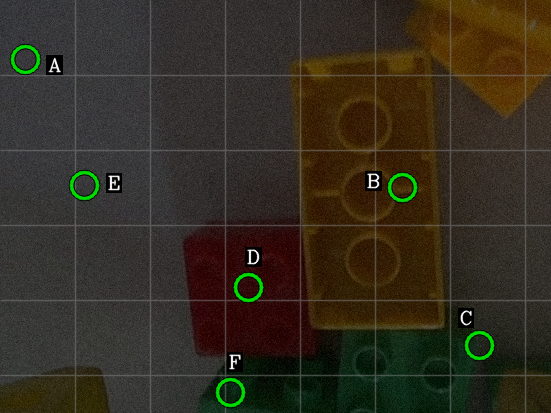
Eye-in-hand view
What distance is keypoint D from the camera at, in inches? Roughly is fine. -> 6 in
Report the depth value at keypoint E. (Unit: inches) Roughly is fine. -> 7 in
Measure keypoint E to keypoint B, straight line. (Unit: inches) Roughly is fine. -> 4 in
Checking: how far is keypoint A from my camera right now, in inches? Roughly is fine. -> 7 in
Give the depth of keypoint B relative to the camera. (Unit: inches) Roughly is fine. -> 6 in
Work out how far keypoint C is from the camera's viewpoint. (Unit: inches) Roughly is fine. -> 7 in
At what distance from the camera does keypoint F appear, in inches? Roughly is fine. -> 6 in
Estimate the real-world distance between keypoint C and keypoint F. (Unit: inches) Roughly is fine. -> 3 in
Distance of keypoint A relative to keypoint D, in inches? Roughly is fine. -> 4 in
